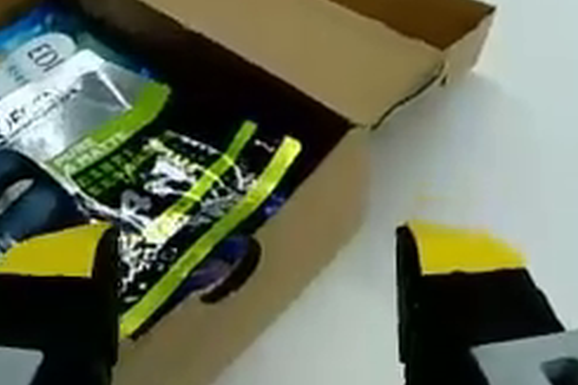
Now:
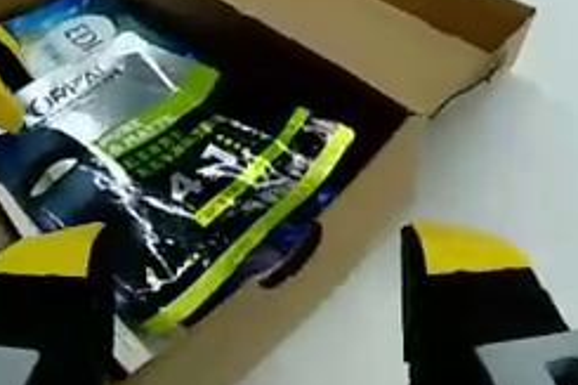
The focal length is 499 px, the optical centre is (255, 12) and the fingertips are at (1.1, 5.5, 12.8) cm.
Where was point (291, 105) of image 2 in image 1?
[239, 118]
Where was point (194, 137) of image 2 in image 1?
[144, 154]
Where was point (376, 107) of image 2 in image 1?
[320, 119]
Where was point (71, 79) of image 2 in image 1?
[31, 99]
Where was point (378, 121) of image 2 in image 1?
[322, 133]
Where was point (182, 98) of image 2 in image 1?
[135, 115]
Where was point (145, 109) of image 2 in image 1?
[99, 128]
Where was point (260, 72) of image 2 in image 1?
[211, 86]
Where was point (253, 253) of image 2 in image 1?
[198, 268]
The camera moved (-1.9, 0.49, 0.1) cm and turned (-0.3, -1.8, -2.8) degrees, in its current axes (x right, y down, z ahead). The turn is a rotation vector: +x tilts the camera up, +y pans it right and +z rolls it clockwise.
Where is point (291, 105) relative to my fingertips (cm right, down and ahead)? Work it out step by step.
Match in image 1: (239, 118)
Lens distortion: small
Without the rotation = (239, 118) rotated by (0.3, 1.8, 2.8) degrees = (250, 115)
Disparity in x = 250 - 291 = -41 px
Pixels from centre = 250 - 255 = -5 px
Depth = (focal length · move right - pixels from centre · move ahead) / disparity = (499 · (-1.9) - (-5) · 0.1) / (-41) = (-948.1 - (-0.5)) / (-41) = -947.6 / (-41) = 23.1 cm
Right of the camera = (x - centre x) · depth / focal length = (291 - 255) · 23.1 / 499 = 1.7 cm
Down from the camera = (y - centre y) · depth / focal length = (105 - 12) · 23.1 / 499 = 4.3 cm
From the fingertips = (right, down, depth) - fingertips = (1.7, 4.3, 23.1) - (1.1, 5.5, 12.8) = (0.6, -1.2, 10.3) cm
Is that point where the fingertips would close? no
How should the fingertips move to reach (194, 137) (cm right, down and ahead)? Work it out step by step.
Match in image 1: (144, 154)
Lens distortion: too large to triangulate
Depth by eye ≈ 22.0 cm
Right of the camera ≈ -2.8 cm
Down from the camera ≈ 5.7 cm
From the fingertips = (right, down, depth) - fingertips = (-2.8, 5.7, 22.0) - (1.1, 5.5, 12.8) = (-3.9, 0.2, 9.2) cm
Is that point where the fingertips would close? no
